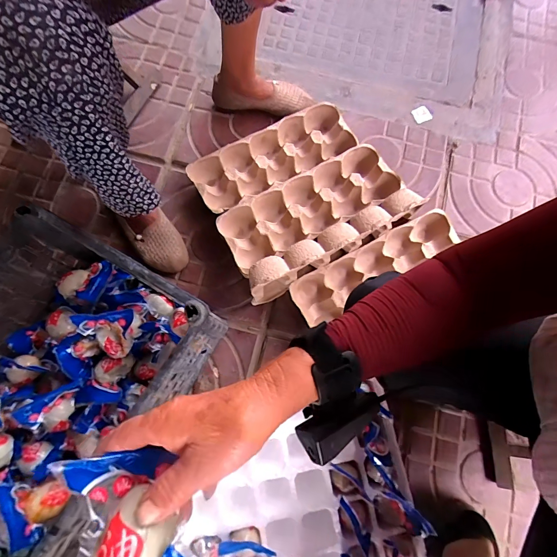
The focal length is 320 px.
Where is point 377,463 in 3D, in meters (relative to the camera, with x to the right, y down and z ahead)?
(0.151, 0.283, 0.490)

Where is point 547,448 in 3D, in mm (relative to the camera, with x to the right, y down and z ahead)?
(211, 134, 252)

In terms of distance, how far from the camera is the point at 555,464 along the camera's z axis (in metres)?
0.242

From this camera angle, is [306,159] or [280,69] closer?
[306,159]

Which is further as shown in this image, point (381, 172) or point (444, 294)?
point (381, 172)

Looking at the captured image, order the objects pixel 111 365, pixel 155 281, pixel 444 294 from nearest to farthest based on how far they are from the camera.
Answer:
pixel 444 294
pixel 155 281
pixel 111 365

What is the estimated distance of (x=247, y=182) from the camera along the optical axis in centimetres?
68.6

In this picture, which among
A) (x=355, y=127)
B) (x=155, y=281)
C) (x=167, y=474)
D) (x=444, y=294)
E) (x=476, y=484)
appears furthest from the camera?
(x=355, y=127)

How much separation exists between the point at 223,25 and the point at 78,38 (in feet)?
1.167

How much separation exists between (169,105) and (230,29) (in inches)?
11.07

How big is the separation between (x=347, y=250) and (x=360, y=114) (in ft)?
1.174

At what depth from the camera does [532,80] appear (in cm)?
79.1

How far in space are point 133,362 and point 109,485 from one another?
32.5cm

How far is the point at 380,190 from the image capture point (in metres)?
0.666

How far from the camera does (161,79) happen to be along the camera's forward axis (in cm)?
78.7

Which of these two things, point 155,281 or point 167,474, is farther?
point 155,281

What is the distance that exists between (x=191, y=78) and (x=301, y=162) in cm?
37.8

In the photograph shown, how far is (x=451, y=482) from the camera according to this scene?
59.5 cm

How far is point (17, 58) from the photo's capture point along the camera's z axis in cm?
26.7

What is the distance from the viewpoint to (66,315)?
0.533 meters

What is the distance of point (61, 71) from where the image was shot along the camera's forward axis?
280 mm

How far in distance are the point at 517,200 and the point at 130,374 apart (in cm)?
87.2

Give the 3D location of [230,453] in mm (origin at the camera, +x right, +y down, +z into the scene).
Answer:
(-30, 110, 201)
